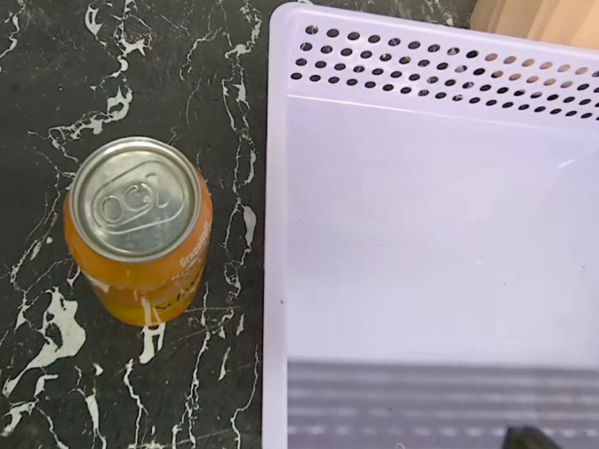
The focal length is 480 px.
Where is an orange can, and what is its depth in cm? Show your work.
Position in the image: (138, 202)
Endpoints: (64, 212), (207, 248)
Size in the image = √((207 − 64)² + (248 − 212)²) = 147 px
True size ≈ 6.0 cm
Depth = focal length × true size ÷ size in the image = 480 × 6.0 ÷ 147 = 19.6 cm
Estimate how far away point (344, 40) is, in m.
0.33
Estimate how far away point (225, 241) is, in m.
0.32
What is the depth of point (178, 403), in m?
0.28
